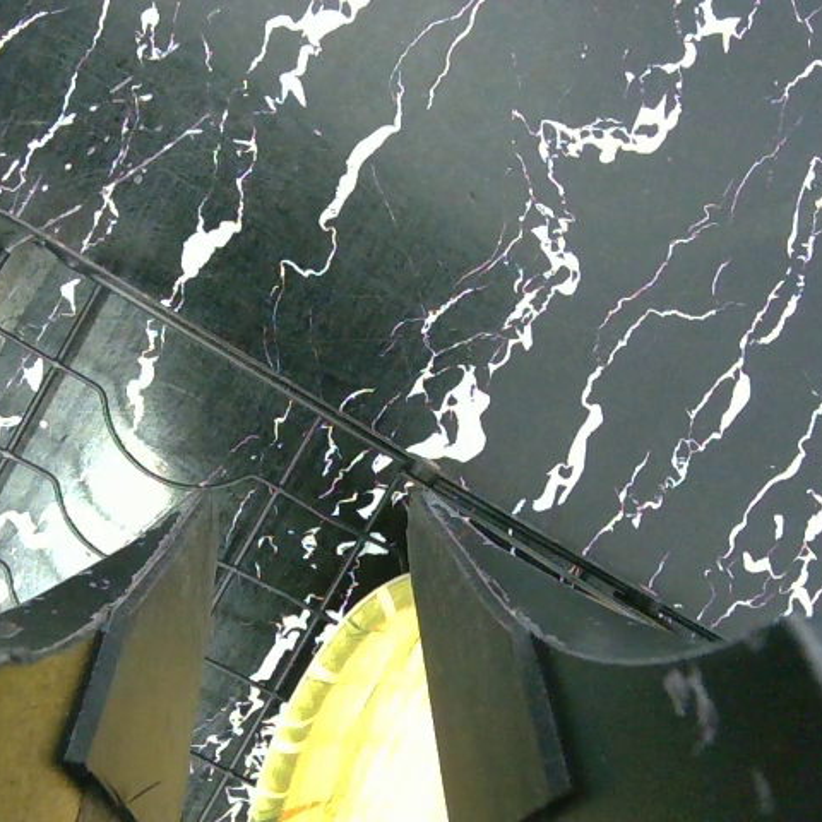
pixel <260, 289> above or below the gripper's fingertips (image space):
above
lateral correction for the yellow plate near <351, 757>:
right
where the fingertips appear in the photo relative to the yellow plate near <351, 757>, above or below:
above
